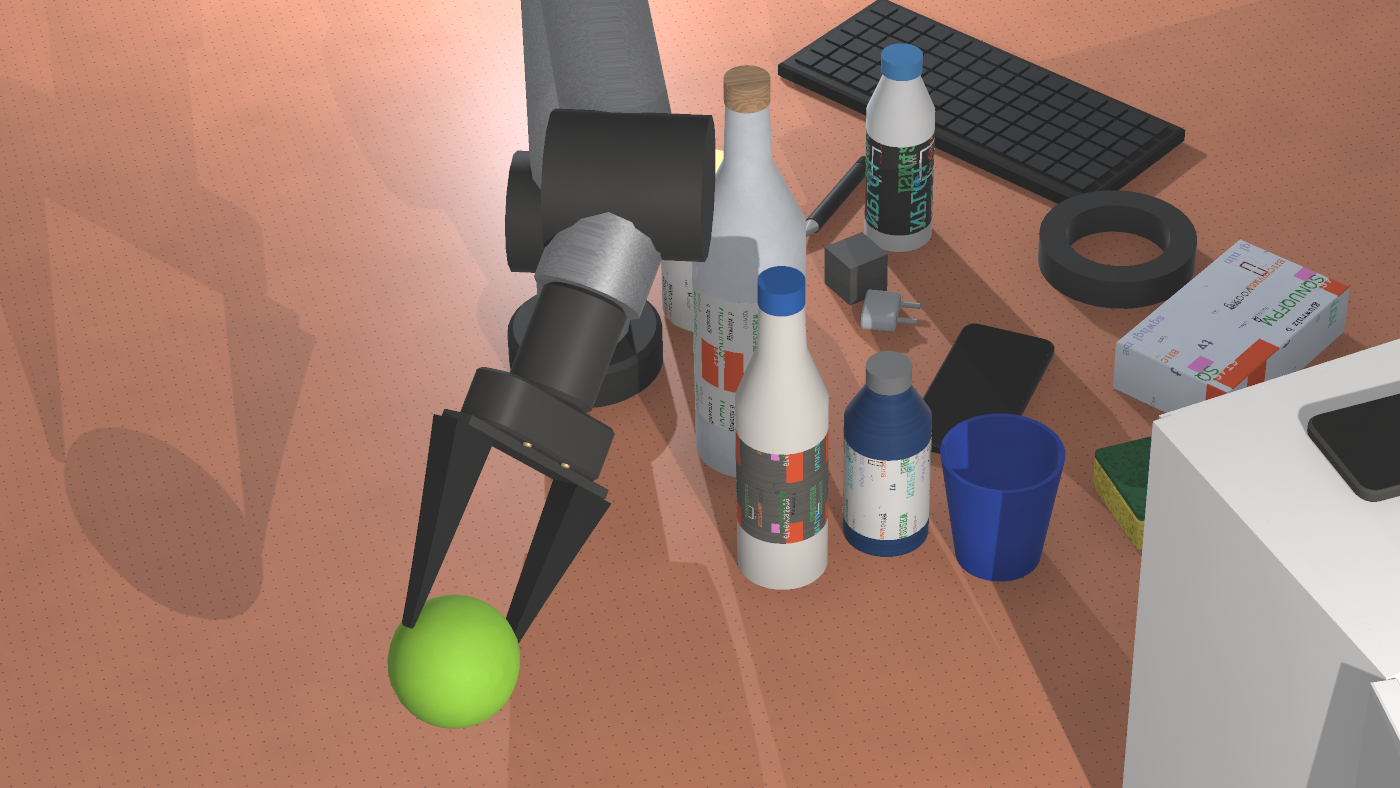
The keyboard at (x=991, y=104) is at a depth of 2.66 m.
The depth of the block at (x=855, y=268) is 2.47 m.
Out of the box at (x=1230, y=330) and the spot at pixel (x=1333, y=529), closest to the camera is the spot at pixel (x=1333, y=529).
